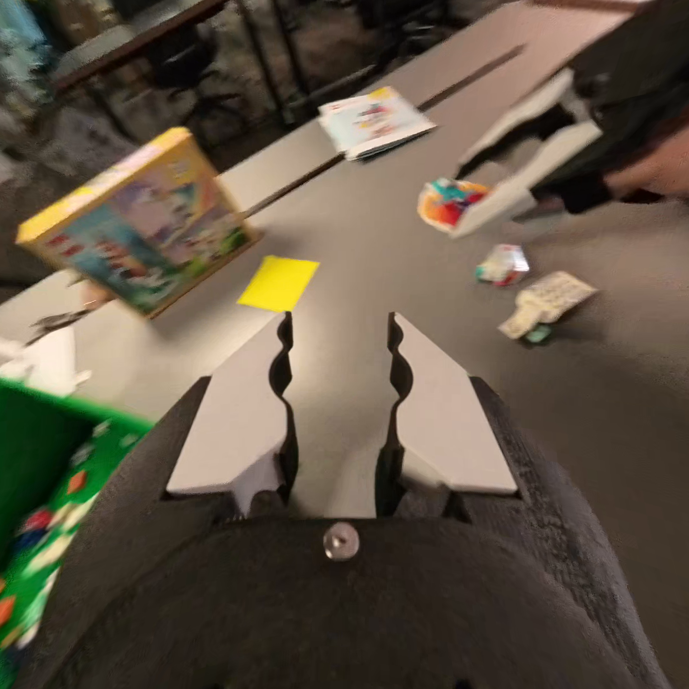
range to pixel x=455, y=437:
7 centimetres
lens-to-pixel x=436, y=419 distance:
8 centimetres
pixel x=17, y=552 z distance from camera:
28 centimetres
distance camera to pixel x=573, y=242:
28 centimetres
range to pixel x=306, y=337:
31 centimetres
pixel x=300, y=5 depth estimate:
358 centimetres
